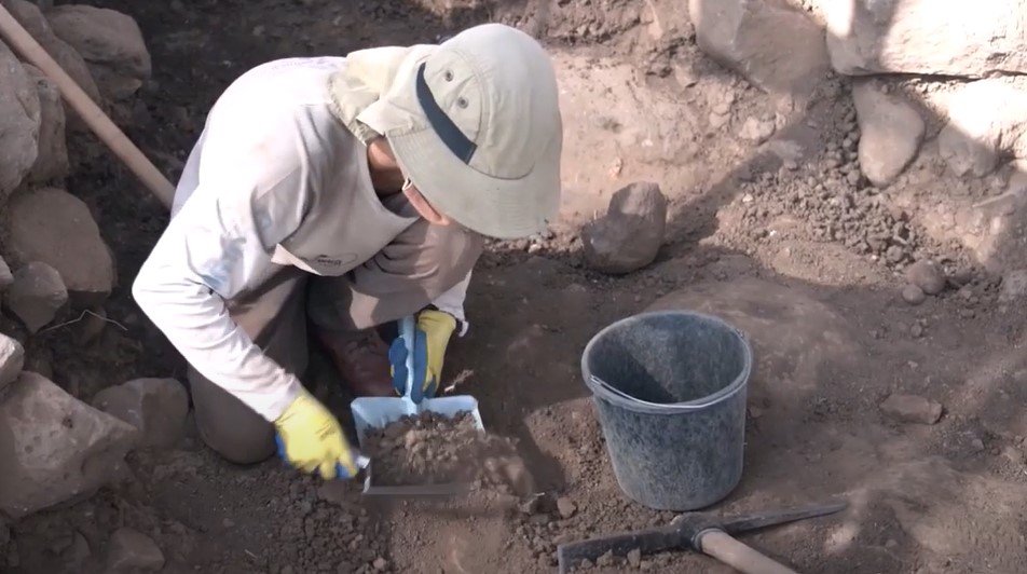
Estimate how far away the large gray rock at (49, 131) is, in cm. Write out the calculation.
Endpoints: (36, 67), (38, 184)
True size ≈ 30.2 cm
Size in pixels = sqrt((38 - 36)^2 + (184 - 67)^2) = 117 px
Focal length ≈ 1100 px
Depth = focal length * true size / size in pixels = 1100 * 30.2 / 117 = 283.9 cm
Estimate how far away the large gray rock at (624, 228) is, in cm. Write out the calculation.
Endpoints: (628, 184), (628, 273)
True size ≈ 27.0 cm
Size in pixels = 273 - 184 = 89 px
Depth = focal length * true size / size in pixels = 1100 * 27.0 / 89 = 333.7 cm
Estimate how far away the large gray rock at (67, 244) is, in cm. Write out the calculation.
Endpoints: (8, 209), (116, 278)
True size ≈ 32.0 cm
Size in pixels = sqrt((116 - 8)^2 + (278 - 209)^2) = 128 px
Depth = focal length * true size / size in pixels = 1100 * 32.0 / 128 = 275.0 cm
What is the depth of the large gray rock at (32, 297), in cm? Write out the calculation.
Endpoints: (15, 271), (55, 316)
True size ≈ 13.8 cm
Size in pixels = sqrt((55 - 15)^2 + (316 - 271)^2) = 60 px
Depth = focal length * true size / size in pixels = 1100 * 13.8 / 60 = 253.0 cm
